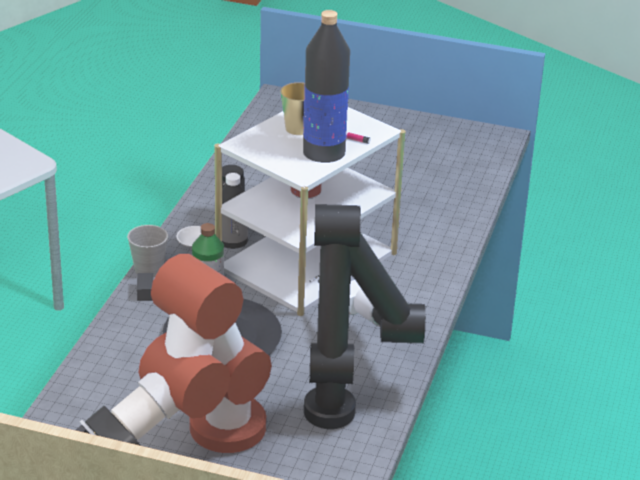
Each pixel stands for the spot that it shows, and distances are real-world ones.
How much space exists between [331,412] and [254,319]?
1.182 feet

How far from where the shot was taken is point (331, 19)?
3.140m

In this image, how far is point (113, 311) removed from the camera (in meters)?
3.365

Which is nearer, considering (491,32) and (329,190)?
(329,190)

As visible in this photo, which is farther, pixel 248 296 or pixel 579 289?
pixel 579 289

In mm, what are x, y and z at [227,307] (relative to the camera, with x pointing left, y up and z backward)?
(160, -117, -2809)

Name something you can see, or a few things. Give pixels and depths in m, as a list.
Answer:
- cup [293, 107]: 3.329 m

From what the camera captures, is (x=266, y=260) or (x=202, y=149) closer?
(x=266, y=260)

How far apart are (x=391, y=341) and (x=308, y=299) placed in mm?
367

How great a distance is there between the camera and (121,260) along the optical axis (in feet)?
15.323

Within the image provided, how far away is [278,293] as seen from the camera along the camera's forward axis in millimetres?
3415

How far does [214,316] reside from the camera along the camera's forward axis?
2.794m

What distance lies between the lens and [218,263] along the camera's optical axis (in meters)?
3.376

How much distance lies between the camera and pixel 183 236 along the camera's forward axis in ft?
11.770

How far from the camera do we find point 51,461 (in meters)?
2.507

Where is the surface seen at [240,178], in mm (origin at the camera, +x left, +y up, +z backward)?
(175, 135, -3572)

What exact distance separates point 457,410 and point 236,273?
941 mm

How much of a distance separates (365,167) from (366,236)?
316mm
